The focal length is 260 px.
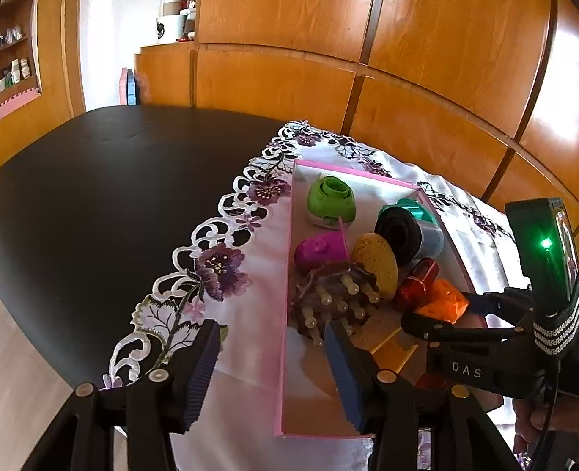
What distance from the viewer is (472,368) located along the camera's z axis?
0.338 ft

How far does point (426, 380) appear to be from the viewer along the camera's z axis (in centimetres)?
15.4

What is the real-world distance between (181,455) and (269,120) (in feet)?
1.82

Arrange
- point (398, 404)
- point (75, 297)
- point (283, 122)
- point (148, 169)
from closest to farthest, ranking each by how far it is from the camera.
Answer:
point (398, 404) < point (75, 297) < point (148, 169) < point (283, 122)

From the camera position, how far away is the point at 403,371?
16.9 cm

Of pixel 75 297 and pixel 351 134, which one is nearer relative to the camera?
pixel 75 297

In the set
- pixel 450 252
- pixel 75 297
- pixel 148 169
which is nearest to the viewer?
pixel 75 297

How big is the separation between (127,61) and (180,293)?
148.8 centimetres

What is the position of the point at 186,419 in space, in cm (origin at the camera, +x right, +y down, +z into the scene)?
(-3.0, 5.4, 5.8)

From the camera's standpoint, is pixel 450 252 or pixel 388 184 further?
pixel 388 184

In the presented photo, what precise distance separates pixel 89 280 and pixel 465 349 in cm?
30.0

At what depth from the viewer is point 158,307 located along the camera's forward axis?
0.589ft

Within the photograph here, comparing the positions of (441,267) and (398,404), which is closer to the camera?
(398,404)

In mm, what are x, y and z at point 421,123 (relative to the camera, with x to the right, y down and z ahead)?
(282, -240, 464)

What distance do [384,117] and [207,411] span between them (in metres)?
0.57

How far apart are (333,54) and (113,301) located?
548 mm

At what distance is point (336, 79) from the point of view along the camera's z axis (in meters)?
0.47

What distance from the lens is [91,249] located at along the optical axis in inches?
8.27

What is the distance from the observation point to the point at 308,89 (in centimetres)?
49.6

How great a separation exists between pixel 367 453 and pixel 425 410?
0.12m

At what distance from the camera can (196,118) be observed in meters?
0.49

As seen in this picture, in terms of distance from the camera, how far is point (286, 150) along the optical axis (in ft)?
1.32

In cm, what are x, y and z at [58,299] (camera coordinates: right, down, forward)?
(-21.0, 5.4, 16.2)
